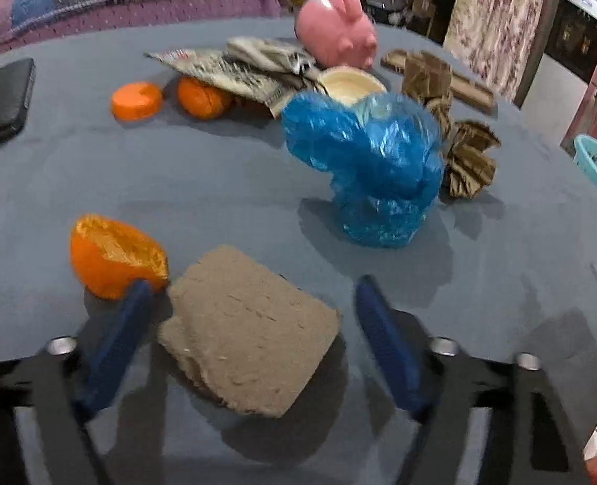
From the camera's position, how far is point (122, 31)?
0.992 ft

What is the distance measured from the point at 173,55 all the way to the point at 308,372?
230 mm

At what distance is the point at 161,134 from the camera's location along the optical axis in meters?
0.19

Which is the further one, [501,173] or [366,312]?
[501,173]

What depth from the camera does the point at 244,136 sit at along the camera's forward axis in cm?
20.4

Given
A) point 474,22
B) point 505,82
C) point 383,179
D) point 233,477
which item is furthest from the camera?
point 505,82

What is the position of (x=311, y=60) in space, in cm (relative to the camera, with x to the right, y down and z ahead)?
(1.3, -13.4, 21.5)

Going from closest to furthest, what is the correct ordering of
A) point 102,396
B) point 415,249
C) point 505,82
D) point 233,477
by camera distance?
point 102,396
point 233,477
point 415,249
point 505,82

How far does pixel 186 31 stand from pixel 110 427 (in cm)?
39.8

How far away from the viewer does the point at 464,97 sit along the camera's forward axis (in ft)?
1.00

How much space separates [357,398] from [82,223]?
133 millimetres

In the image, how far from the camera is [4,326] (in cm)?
9.8

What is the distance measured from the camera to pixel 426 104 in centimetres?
20.6

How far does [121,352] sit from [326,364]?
0.08 m

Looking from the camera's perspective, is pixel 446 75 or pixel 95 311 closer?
pixel 95 311

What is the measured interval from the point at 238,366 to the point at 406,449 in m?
0.08

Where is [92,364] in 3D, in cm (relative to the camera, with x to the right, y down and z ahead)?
(-4.7, 3.1, 6.2)

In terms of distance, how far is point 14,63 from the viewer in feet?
0.69

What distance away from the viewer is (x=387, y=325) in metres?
0.09

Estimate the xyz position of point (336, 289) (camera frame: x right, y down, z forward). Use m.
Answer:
(0.017, 0.022, 0.147)

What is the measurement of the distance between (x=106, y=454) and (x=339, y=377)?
0.312ft

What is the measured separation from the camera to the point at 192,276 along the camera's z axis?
4.22 inches

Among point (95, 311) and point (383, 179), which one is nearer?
point (95, 311)
